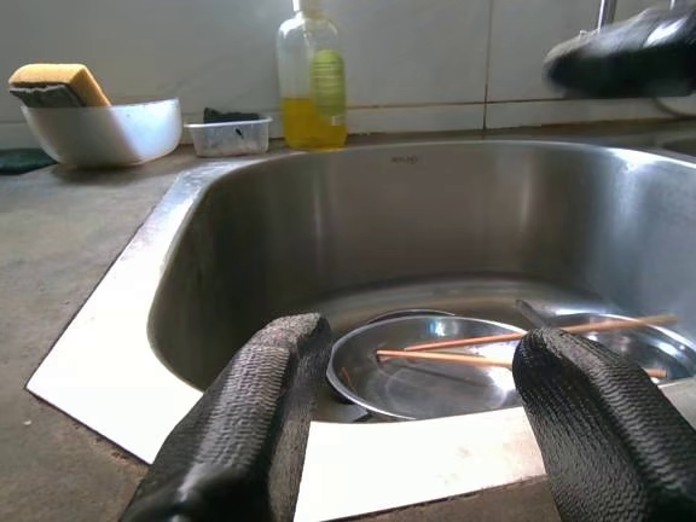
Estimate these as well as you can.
To grasp the bowl at (116, 135), the gripper must open about 5.3 cm.
As far as I can tell, the soap bottle is 49.4 cm from the camera.
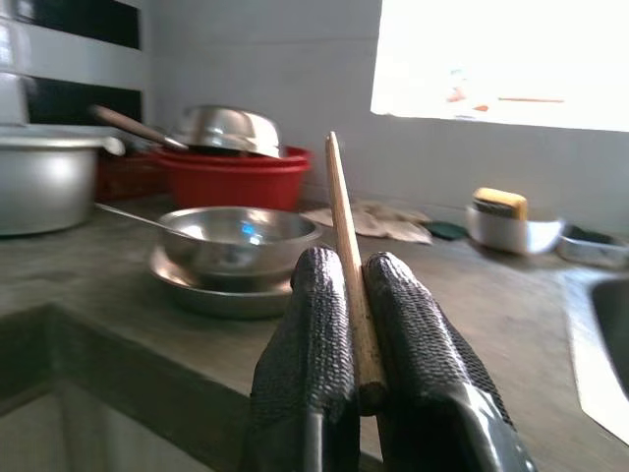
As far as I can tell, the wooden chopstick at (370, 373) is 6.6 cm from the camera.
